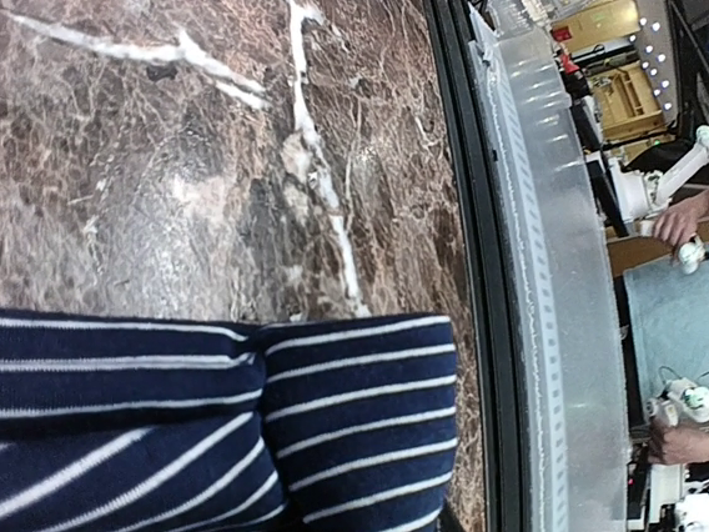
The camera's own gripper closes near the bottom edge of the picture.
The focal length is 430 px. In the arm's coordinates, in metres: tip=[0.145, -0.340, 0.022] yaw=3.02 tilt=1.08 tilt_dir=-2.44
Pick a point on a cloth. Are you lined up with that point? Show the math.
Cloth: at (160, 455)
Where the gripper would land if it went straight down: (337, 507)
Offset right in the image ≈ -0.057 m
Offset up in the image ≈ 0.018 m
Image right, in the arm's axes = (cos(yaw), sin(yaw)) = (cos(3.02), sin(3.02)) = (-0.993, 0.121)
Image up, in the arm's axes = (-sin(yaw), cos(yaw)) = (-0.121, -0.993)
Move = offset right · image right + offset up · image up = -0.057 · (-0.993, 0.121) + 0.018 · (-0.121, -0.993) = (0.054, -0.025) m
New position = tip + move = (0.145, -0.340) + (0.054, -0.025) = (0.199, -0.365) m
Distance to move = √(0.054² + (-0.025)²) = 0.060 m
Lined up (within 0.02 m)? 0.060 ≥ 0.02, so no
